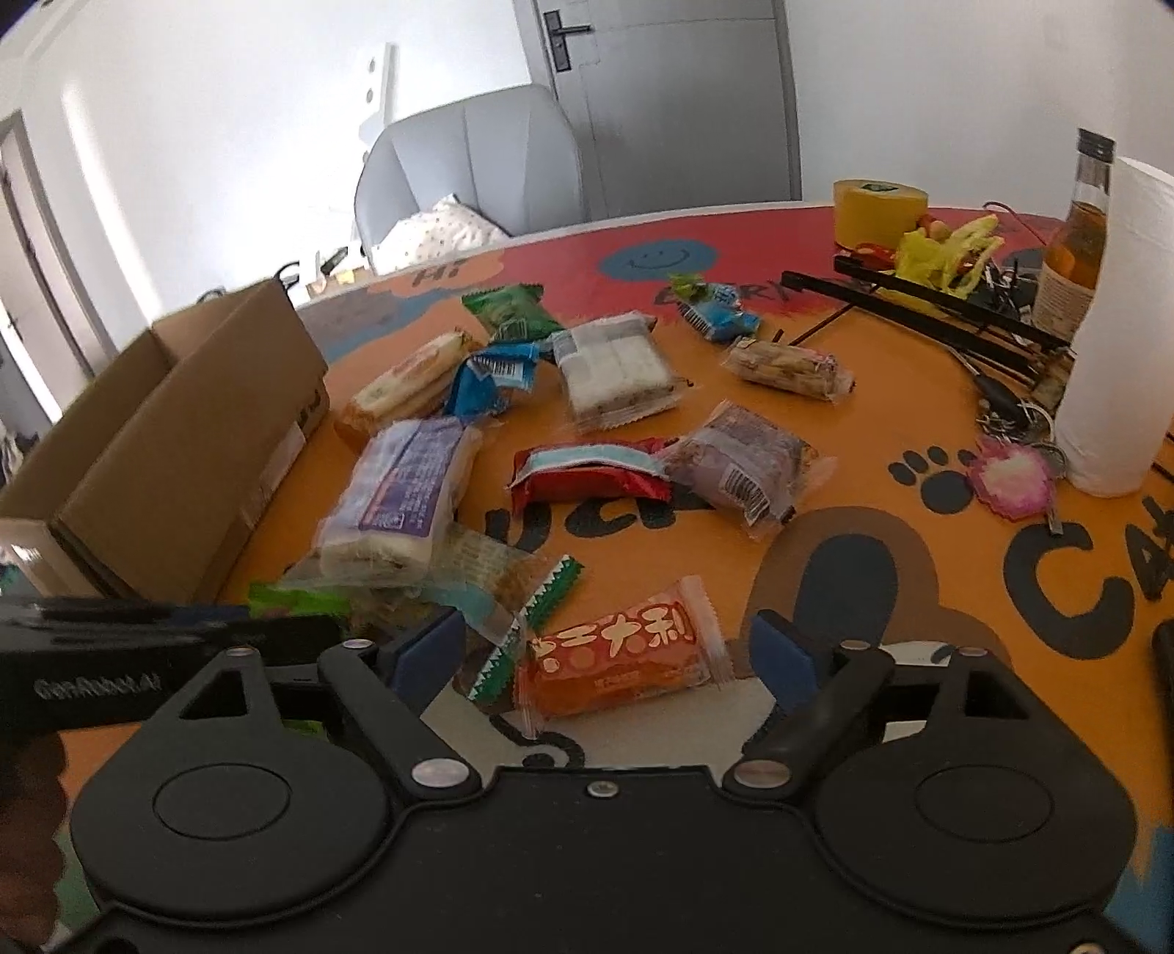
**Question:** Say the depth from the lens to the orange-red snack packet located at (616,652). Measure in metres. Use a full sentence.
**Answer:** Measured from the camera, the orange-red snack packet located at (616,652) is 0.155 metres away.

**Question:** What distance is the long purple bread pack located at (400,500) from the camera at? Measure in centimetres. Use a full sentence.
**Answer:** The long purple bread pack located at (400,500) lies at roughly 17.9 centimetres from the camera.

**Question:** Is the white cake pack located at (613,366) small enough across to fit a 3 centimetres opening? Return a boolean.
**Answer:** false

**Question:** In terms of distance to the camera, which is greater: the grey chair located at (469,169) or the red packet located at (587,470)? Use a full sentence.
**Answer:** Of the two, the grey chair located at (469,169) and the red packet located at (587,470), the farther is the grey chair.

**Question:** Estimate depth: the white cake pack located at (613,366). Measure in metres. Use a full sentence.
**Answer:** In camera coordinates, the white cake pack located at (613,366) has a depth of 0.260 metres.

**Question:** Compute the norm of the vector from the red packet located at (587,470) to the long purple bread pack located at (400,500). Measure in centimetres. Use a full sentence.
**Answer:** The straight-line distance between the red packet located at (587,470) and the long purple bread pack located at (400,500) is 7.7 centimetres.

